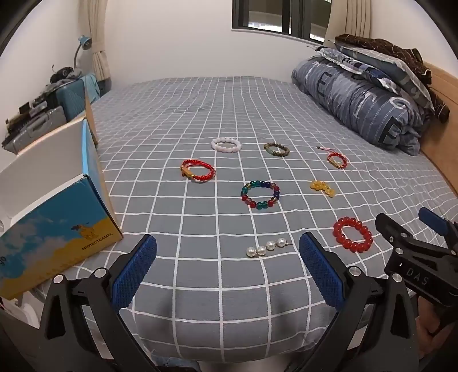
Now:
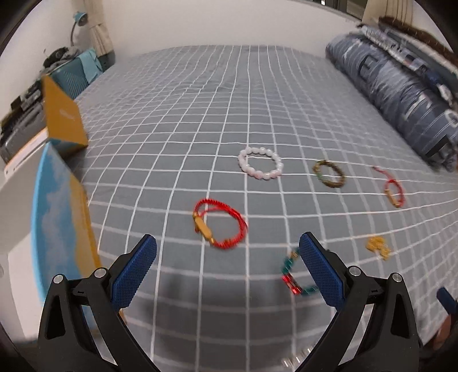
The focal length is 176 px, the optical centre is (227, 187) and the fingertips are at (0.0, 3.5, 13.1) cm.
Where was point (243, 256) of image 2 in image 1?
[213, 185]
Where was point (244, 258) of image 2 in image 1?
[214, 186]
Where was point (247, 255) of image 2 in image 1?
[215, 185]
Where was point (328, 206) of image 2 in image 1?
[274, 164]
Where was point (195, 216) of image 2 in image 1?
[182, 167]
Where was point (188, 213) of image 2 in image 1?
[177, 168]
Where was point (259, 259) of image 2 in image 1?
[224, 187]
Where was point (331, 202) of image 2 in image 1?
[278, 162]
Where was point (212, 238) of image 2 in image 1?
[193, 175]
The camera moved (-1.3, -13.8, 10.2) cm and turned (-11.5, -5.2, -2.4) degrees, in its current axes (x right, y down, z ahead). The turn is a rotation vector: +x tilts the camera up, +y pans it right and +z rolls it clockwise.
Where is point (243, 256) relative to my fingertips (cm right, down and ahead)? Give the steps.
In image 1: (213, 185)
Lens distortion: small
With the camera's turn undone = (213, 185) rotated by (11.5, 5.2, 2.4) degrees = (230, 149)
Parallax in y = 149 − 256 = -107 px
Pixels from centre = 149 − 187 = -38 px
Depth = (focal length × move down − pixels from centre × move ahead) ÷ parallax = (176 × (-13.8) − (-38) × 10.2) ÷ (-107) = (-2428.8 − (-387.6)) ÷ (-107) = -2041.2 ÷ (-107) = 19.1 cm
Right of the camera ≈ 1.8 cm
Down from the camera ≈ 7.8 cm
Offset = (right, down, depth) − fingertips = (1.8, 7.8, 19.1) − (0.0, 3.5, 13.1) = (1.8, 4.3, 6.0) cm
If I closed now, would that point be between the fingertips? no
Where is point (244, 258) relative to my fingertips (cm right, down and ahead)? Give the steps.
In image 1: (214, 186)
Lens distortion: small
With the camera's turn undone = (214, 186) rotated by (11.5, 5.2, 2.4) degrees = (231, 150)
Parallax in y = 150 − 258 = -108 px
Pixels from centre = 150 − 187 = -37 px
Depth = (focal length × move down − pixels from centre × move ahead) ÷ parallax = (176 × (-13.8) − (-37) × 10.2) ÷ (-108) = (-2428.8 − (-377.4)) ÷ (-108) = -2051.4 ÷ (-108) = 19.0 cm
Right of the camera ≈ 1.9 cm
Down from the camera ≈ 8.1 cm
Offset = (right, down, depth) − fingertips = (1.9, 8.1, 19.0) − (0.0, 3.5, 13.1) = (1.9, 4.6, 5.9) cm
If I closed now, would that point be between the fingertips? no
